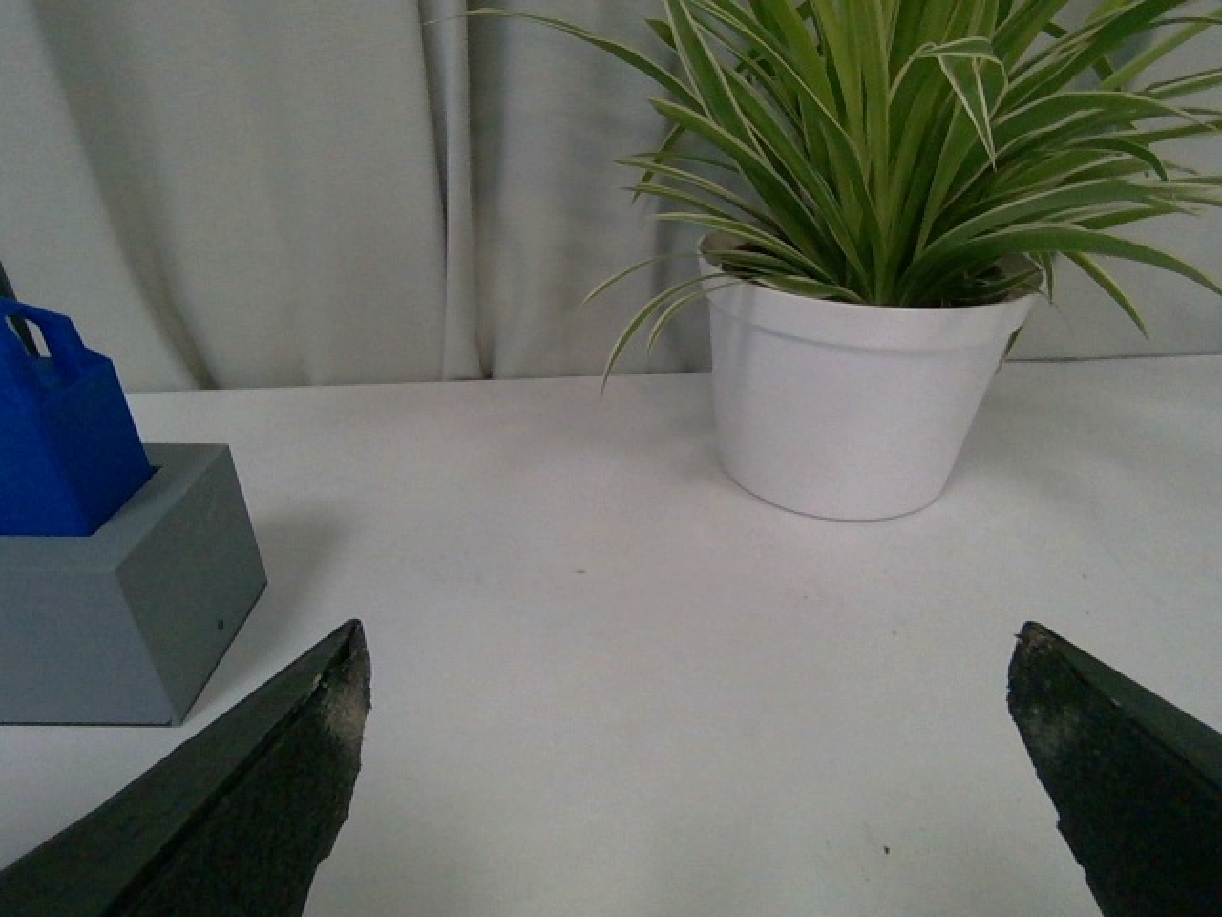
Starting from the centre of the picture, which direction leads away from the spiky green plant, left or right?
left
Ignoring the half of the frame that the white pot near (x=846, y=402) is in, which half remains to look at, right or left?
left
